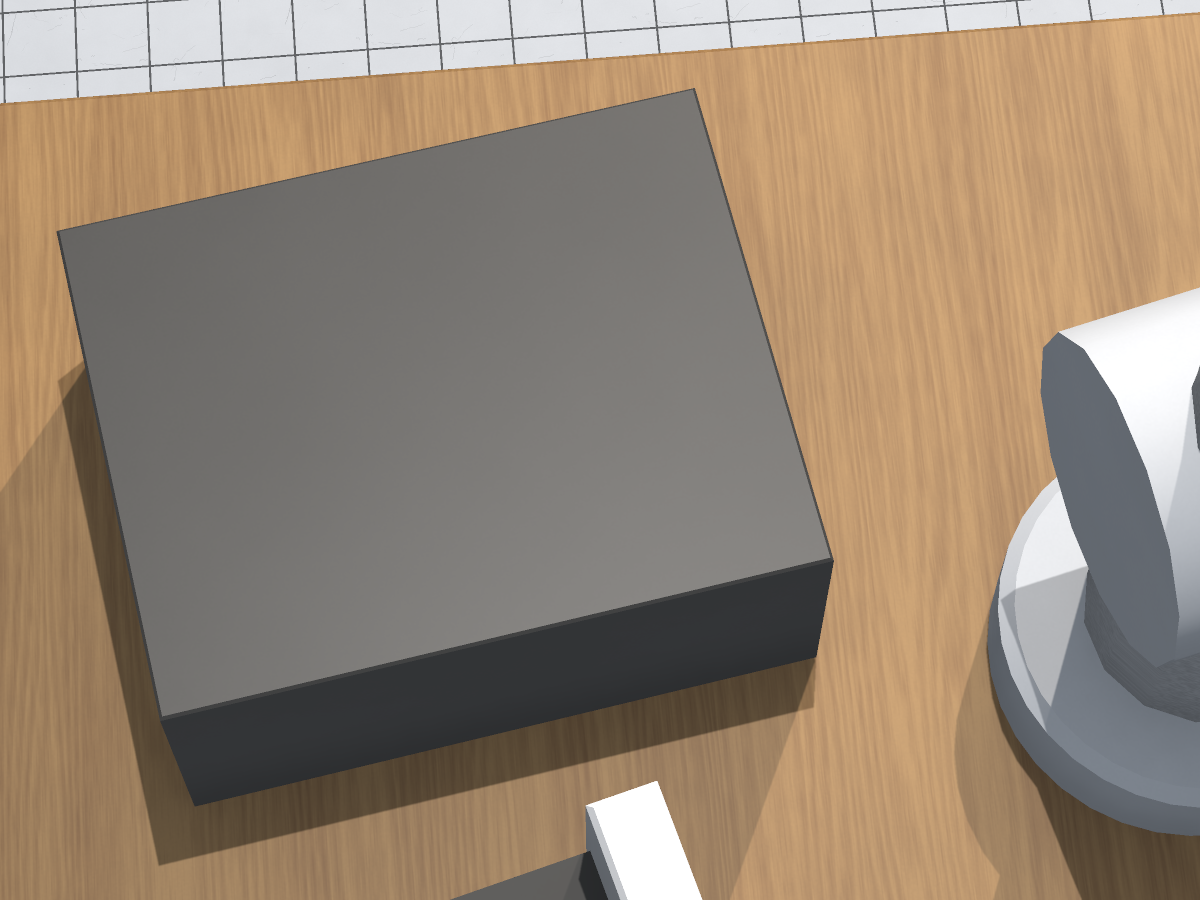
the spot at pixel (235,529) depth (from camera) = 34.3in
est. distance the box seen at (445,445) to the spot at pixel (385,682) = 2.5in
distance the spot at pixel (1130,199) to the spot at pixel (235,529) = 11.5in
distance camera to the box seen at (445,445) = 34.6in
